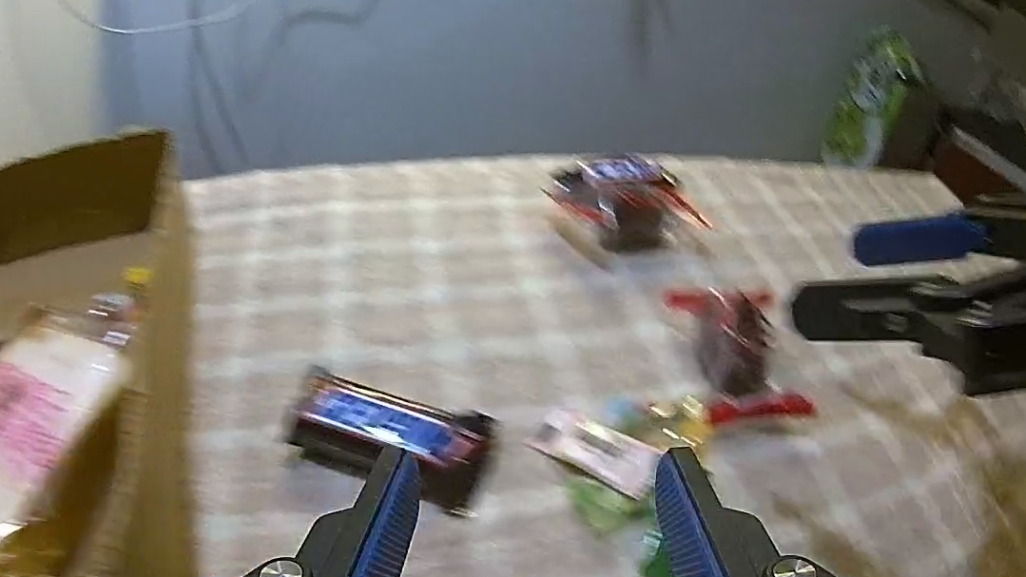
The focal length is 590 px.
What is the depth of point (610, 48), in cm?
77.1
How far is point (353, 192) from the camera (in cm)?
33.8
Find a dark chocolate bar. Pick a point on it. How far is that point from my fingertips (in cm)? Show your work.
Where the fingertips would meet: pixel (536, 464), depth ≈ 13.1 cm
Dark chocolate bar: pixel (345, 423), depth ≈ 19.9 cm
Forward = object depth - fingertip depth = 19.9 - 13.1 = 6.8 cm
Right of the fingertips ≈ -6.8 cm
Down from the fingertips ≈ 0.5 cm
Straight-line distance = √(forward² + right² + down²) = √(6.8² + (-6.8)² + 0.5²) = 9.6 cm
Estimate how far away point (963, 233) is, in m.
0.188
